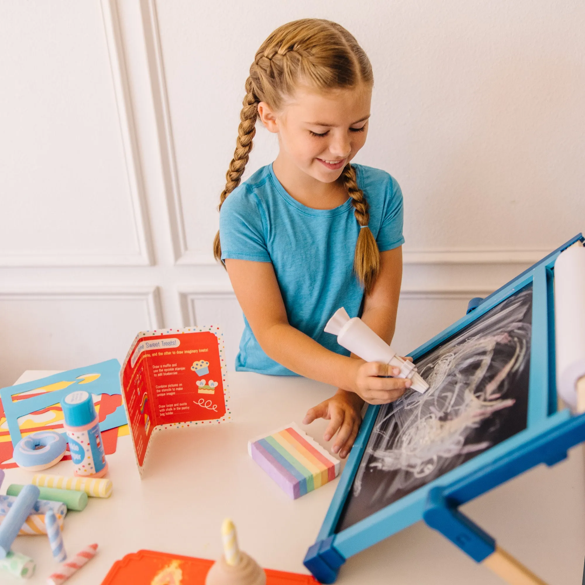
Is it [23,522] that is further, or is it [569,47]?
[569,47]

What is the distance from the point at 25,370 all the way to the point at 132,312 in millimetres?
447

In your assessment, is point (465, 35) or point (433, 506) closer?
point (433, 506)

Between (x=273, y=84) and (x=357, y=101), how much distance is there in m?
0.15

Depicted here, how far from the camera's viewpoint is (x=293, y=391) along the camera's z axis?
1004 millimetres

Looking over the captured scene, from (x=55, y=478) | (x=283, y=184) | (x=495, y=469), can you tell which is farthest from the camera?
(x=283, y=184)

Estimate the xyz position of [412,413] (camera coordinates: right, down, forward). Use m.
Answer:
(0.16, 0.16, 0.75)

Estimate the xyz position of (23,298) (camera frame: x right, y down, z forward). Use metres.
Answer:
(-0.81, 0.02, 1.67)

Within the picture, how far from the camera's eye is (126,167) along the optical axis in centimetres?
145

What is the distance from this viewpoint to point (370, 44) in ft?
4.04

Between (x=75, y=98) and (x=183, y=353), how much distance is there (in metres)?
0.86

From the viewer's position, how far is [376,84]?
1.27m

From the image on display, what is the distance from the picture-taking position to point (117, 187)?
4.86 ft

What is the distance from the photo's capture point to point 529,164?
1.30 meters

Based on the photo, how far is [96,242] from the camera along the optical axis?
1.56 meters

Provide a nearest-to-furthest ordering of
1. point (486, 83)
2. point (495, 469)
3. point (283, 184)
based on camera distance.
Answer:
1. point (495, 469)
2. point (283, 184)
3. point (486, 83)

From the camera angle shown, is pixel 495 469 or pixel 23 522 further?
pixel 23 522

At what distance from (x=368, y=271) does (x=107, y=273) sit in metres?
0.88

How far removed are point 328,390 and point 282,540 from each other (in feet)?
1.14

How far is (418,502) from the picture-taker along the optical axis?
0.53 m

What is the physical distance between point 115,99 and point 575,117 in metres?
1.08

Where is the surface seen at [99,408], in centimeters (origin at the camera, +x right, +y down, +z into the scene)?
(-34, 20, 97)

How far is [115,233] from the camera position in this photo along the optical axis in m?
1.54
